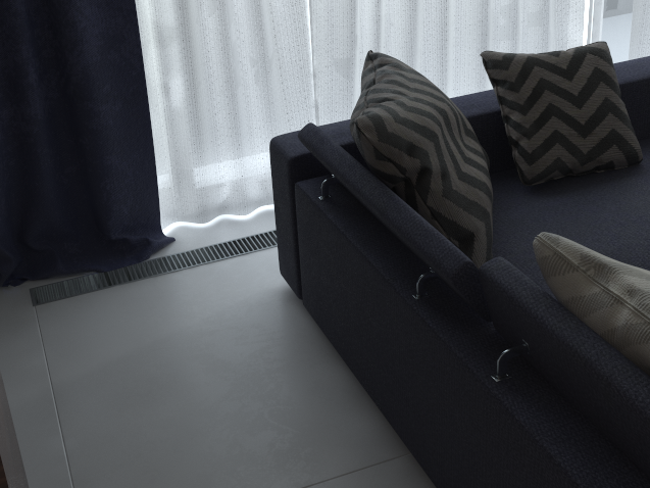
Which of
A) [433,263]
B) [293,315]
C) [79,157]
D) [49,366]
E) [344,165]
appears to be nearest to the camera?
[433,263]

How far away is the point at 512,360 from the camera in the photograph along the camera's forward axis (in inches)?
68.8

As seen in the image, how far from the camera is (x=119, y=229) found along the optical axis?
119 inches

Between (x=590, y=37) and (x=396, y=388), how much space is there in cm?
207

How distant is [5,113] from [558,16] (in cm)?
206

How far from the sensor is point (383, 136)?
204 cm

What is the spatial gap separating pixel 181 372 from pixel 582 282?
4.13 feet

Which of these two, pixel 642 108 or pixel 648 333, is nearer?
pixel 648 333

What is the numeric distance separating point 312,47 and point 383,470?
1.51 metres

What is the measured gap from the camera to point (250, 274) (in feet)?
9.52

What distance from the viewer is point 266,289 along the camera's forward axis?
282 centimetres

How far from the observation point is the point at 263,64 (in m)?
2.98

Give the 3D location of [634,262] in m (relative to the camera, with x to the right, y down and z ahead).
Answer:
(0.74, 0.04, 2.24)

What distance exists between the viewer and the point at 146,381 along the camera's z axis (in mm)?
2451

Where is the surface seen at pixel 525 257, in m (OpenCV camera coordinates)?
(0.49, 0.03, 2.28)

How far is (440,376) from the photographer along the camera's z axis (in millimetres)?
1868

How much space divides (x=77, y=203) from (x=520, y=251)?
4.85 ft

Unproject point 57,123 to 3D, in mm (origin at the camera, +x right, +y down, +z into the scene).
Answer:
(-857, -385, 2816)

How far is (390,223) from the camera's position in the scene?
196 cm

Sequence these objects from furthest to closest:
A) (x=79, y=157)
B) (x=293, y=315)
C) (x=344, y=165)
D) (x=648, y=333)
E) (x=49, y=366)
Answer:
(x=79, y=157) → (x=293, y=315) → (x=49, y=366) → (x=344, y=165) → (x=648, y=333)

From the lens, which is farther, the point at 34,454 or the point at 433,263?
the point at 34,454

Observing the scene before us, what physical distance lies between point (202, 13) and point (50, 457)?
1466 millimetres

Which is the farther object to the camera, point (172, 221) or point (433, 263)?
point (172, 221)
